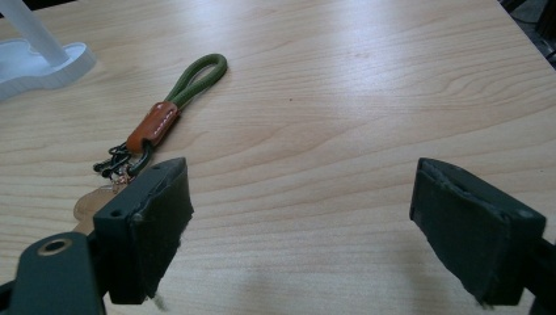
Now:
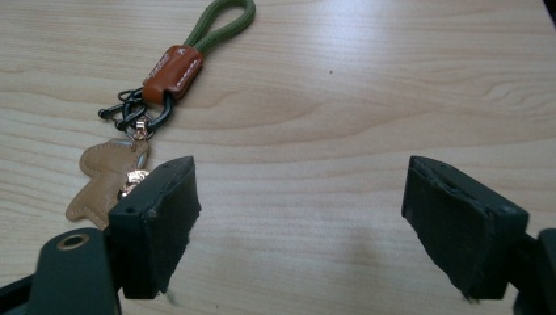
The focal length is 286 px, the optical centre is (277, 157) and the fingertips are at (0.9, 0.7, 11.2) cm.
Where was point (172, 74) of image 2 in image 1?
[150, 125]
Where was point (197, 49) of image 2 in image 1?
[173, 102]
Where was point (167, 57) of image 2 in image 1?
[149, 113]
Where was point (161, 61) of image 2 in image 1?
[145, 117]
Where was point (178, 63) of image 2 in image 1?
[157, 116]
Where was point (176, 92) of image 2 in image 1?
[153, 139]
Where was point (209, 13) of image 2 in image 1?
[187, 74]
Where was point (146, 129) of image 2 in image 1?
[127, 174]
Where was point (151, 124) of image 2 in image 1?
[132, 169]
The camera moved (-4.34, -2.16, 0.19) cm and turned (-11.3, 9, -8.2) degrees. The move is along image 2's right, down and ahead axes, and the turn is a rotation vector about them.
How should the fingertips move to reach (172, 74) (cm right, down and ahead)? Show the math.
Same point in image 1: (150, 125)
Lens distortion: small
Corrected for the turn = (150, 125) rotated by (11.3, -9, 8.2) degrees = (94, 36)
Shift in x = 94 - 172 = -78 px
Pixels from centre = 94 - 277 = -183 px
Depth = (focal length · move right - pixels from centre · move ahead) / shift = (286 · (-4.34) - (-183) · 0.19) / (-78) = (-1241.24 - (-34.77)) / (-78) = -1206.47 / (-78) = 15.5 cm
Right of the camera = (x - centre x) · depth / focal length = (172 - 277) · 15.5 / 286 = -5.7 cm
Down from the camera = (y - centre y) · depth / focal length = (74 - 157) · 15.5 / 286 = -4.5 cm
From the fingertips = (right, down, depth) - fingertips = (-5.7, -4.5, 15.5) - (0.9, 0.7, 11.2) = (-6.6, -5.2, 4.3) cm
Would closing now pinch that exact spot? no
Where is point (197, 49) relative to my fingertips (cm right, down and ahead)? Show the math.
Same point in image 1: (173, 102)
Lens distortion: small
Corrected for the turn = (173, 102) rotated by (11.3, -9, 8.2) degrees = (124, 13)
Shift in x = 124 - 197 = -73 px
Pixels from centre = 124 - 277 = -153 px
Depth = (focal length · move right - pixels from centre · move ahead) / shift = (286 · (-4.34) - (-153) · 0.19) / (-73) = (-1241.24 - (-29.07)) / (-73) = -1212.17 / (-73) = 16.6 cm
Right of the camera = (x - centre x) · depth / focal length = (197 - 277) · 16.6 / 286 = -4.6 cm
Down from the camera = (y - centre y) · depth / focal length = (49 - 157) · 16.6 / 286 = -6.3 cm
From the fingertips = (right, down, depth) - fingertips = (-4.6, -6.3, 16.6) - (0.9, 0.7, 11.2) = (-5.5, -7.0, 5.4) cm
Would closing now pinch that exact spot? no
